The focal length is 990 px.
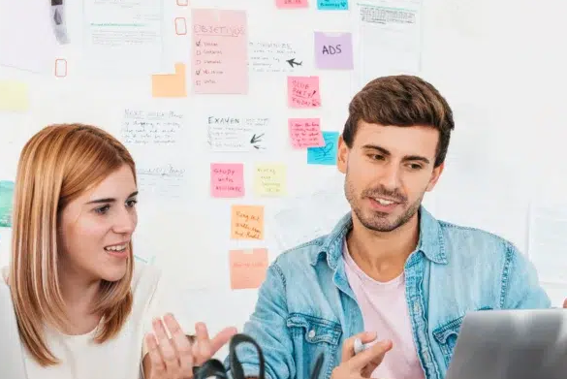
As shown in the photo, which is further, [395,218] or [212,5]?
[212,5]

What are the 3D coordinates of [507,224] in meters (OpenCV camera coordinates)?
(0.67, 0.10, 2.99)

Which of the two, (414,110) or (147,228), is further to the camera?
(147,228)

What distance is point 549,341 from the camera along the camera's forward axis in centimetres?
124

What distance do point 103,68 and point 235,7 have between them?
409mm

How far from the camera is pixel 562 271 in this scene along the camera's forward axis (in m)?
3.04

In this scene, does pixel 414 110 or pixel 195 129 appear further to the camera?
pixel 195 129

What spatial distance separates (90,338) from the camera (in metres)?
1.90

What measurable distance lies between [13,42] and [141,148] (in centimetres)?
44

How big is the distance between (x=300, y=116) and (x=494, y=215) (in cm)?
66

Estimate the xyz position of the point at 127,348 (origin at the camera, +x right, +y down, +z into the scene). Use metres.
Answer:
(-0.31, 0.32, 1.94)

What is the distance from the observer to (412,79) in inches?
95.0

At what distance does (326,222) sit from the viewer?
281 centimetres

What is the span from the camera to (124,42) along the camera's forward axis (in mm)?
2697

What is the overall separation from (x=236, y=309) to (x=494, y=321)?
164 centimetres

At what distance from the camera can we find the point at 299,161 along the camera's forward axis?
9.24ft

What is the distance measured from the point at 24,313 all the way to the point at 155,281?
0.33 metres

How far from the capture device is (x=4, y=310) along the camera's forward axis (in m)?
1.06

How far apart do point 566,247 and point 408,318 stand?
117 centimetres

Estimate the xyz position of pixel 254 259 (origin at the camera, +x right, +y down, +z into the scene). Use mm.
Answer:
(-81, 195, 2763)

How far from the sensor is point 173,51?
8.98 ft
